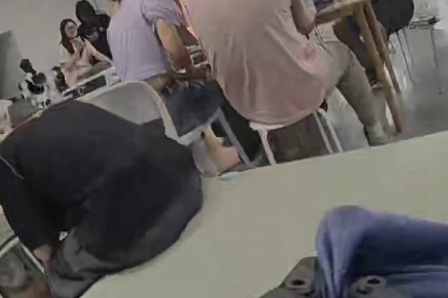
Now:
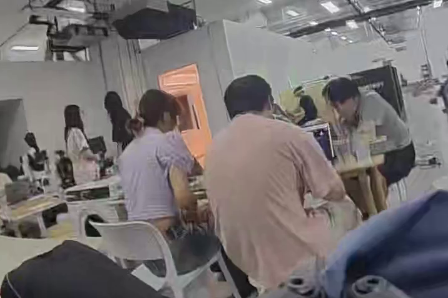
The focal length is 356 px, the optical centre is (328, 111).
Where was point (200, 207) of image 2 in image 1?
[197, 67]
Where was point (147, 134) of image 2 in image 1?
out of view
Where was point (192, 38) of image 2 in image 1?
out of view
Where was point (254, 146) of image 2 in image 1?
out of view
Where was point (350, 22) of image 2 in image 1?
out of view
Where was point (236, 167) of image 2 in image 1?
out of view
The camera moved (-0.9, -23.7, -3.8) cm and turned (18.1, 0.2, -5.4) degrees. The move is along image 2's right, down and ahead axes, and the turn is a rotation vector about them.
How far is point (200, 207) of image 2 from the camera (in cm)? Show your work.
Match in image 1: (197, 67)
Lens distortion: too large to triangulate
Estimated depth ≈ 148.8 cm
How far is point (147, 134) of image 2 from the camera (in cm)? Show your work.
Match in image 1: out of view, so can't triangulate
Estimated depth ≈ 147.6 cm
